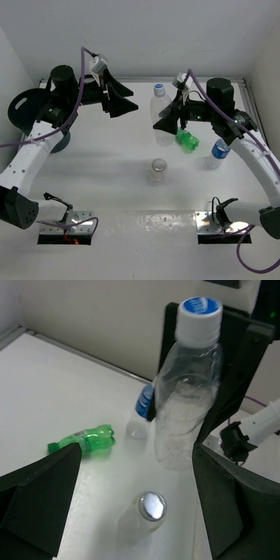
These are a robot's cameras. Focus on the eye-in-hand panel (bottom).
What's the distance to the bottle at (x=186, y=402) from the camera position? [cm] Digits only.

19.2

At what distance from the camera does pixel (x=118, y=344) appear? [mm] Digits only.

844

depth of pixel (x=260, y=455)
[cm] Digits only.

78.1

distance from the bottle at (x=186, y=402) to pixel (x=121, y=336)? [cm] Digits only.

69.6

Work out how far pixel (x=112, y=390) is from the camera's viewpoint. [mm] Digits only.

758

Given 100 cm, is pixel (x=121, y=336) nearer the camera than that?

yes

